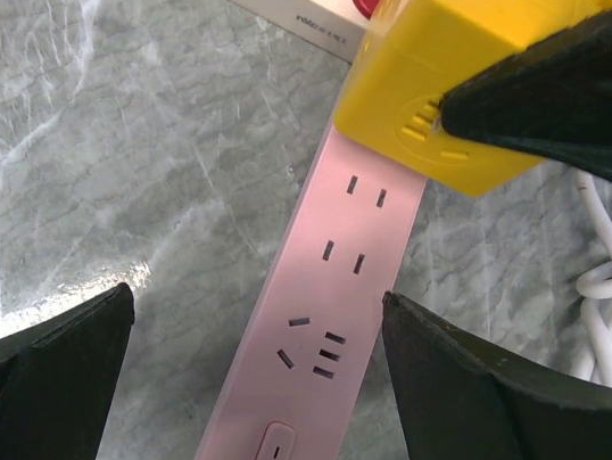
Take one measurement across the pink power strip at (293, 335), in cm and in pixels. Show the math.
Physical span ≈ 4.5 cm
Edge pixels: (250, 319), (367, 364)
Apparent span = √((367 - 250)² + (364 - 319)²) = 125 px
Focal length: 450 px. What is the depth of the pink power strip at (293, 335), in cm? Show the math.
Distance = focal length × physical span / apparent span = 450 × 4.5 / 125 = 16.2 cm
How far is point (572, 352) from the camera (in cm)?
21.4
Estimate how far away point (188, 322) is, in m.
0.183
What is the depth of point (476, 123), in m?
0.110
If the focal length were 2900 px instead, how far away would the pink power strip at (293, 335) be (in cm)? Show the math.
Distance = focal length × physical span / apparent span = 2900 × 4.5 / 125 = 104.4 cm
